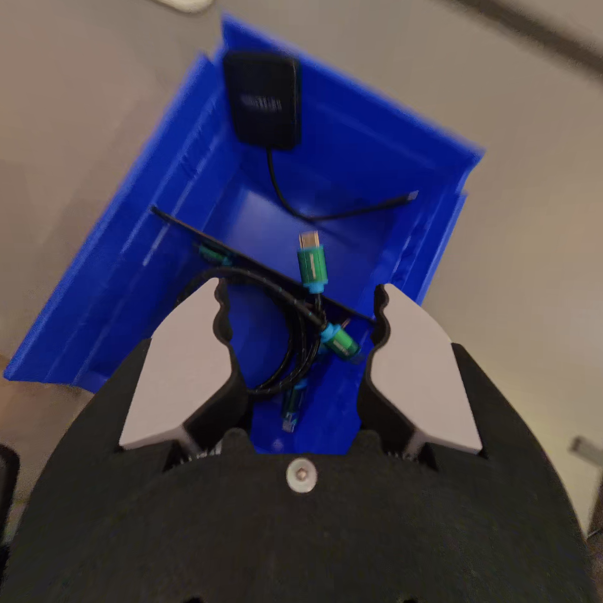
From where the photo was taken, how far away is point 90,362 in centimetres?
20.3

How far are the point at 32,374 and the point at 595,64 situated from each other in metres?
0.671

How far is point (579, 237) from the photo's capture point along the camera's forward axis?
304 millimetres

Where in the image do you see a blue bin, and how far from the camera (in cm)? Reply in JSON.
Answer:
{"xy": [342, 137], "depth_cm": 22.4}

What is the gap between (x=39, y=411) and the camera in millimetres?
279

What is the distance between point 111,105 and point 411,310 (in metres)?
0.368

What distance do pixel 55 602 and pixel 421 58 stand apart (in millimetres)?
466

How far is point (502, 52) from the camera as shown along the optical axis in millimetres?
314

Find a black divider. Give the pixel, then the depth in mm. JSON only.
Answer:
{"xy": [259, 265], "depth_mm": 201}

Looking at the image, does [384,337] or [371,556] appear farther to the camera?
[384,337]

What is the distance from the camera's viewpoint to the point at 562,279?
29.7 centimetres

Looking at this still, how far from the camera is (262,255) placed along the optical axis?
0.270 metres

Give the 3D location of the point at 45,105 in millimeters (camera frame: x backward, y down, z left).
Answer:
(-266, -206, 269)

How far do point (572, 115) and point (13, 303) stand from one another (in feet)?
2.183

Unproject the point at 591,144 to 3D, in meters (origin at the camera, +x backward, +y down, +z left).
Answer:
(-0.314, -0.195, -0.361)

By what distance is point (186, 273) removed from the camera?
26.1 cm

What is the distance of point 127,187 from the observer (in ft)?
0.544

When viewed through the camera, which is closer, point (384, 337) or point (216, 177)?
point (384, 337)
